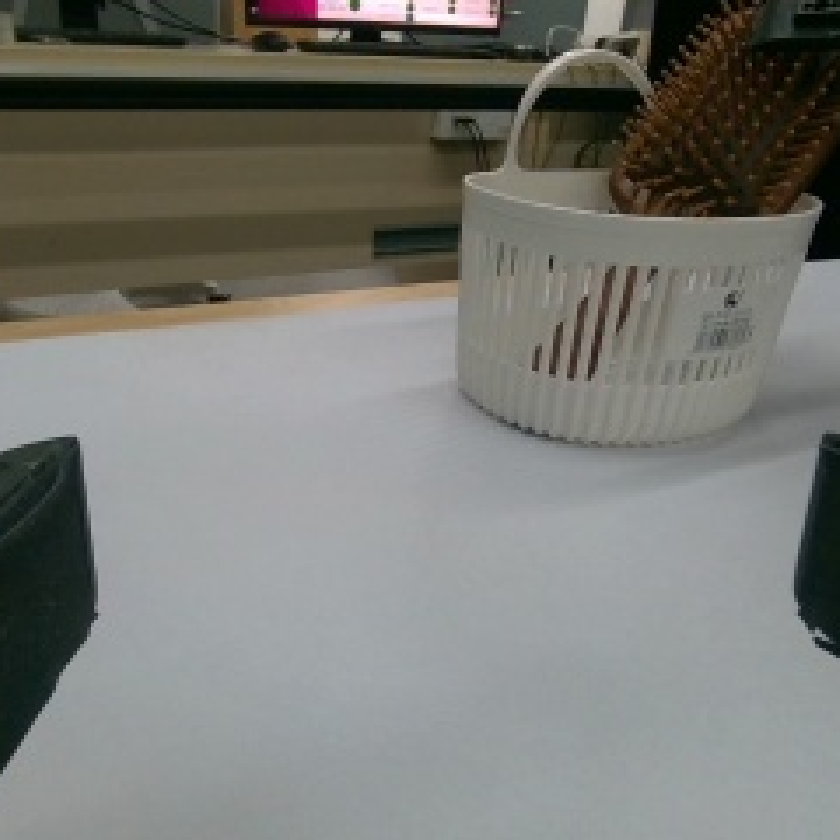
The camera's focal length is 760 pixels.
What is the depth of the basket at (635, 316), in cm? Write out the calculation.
Real size ~ 14.5 cm
Opposite edges: (463, 207), (786, 312)
Size in the image = sqrt((786 - 463)**2 + (312 - 207)**2) = 340 px
Distance = focal length * real size / size in the image = 760 * 14.5 / 340 = 32.4 cm
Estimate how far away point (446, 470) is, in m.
0.31
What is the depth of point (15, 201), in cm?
131.2
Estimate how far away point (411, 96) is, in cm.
118.1
